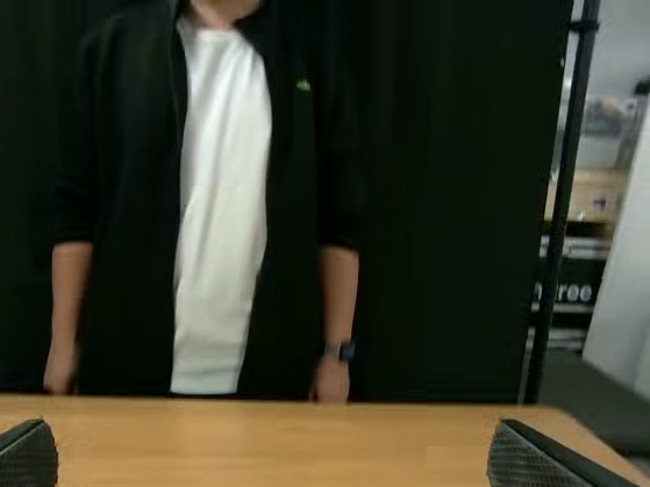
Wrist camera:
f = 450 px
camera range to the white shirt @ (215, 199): 69.4cm
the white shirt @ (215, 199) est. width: 13.1cm
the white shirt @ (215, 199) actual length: 57.1cm
